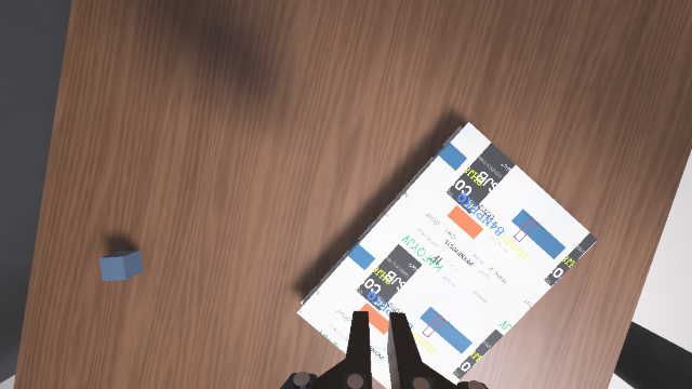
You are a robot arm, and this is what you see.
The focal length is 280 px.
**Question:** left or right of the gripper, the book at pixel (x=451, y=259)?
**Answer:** right

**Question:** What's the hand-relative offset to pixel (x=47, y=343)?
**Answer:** left by 28.9 cm / down by 11.5 cm / forward by 9.9 cm

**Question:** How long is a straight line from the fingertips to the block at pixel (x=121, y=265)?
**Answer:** 22.4 cm

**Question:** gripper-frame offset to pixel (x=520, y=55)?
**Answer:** right by 12.1 cm / up by 13.0 cm / forward by 16.0 cm

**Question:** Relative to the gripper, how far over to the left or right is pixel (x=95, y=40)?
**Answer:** left by 22.7 cm

